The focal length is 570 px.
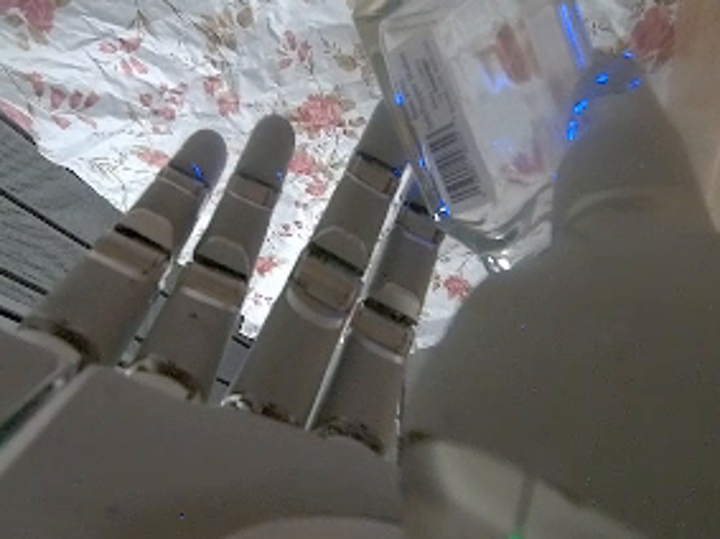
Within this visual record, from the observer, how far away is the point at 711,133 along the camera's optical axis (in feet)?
1.99

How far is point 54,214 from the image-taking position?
1662 millimetres

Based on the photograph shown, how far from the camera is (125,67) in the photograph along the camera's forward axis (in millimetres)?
673

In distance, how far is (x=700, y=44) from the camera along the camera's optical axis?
0.59 m

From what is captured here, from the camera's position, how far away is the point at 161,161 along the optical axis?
0.83 meters

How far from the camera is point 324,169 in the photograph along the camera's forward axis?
80.1 centimetres

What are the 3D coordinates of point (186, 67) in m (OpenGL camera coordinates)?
(-0.211, 0.225, -0.673)

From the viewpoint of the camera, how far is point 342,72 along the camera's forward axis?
0.68 meters

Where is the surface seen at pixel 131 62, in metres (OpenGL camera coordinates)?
(-0.278, 0.231, -0.668)

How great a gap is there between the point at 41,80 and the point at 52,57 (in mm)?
39

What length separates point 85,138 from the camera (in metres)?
0.76

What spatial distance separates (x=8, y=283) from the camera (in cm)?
149.0

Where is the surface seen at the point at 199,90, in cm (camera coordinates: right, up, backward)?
(-20.2, 20.6, -69.4)
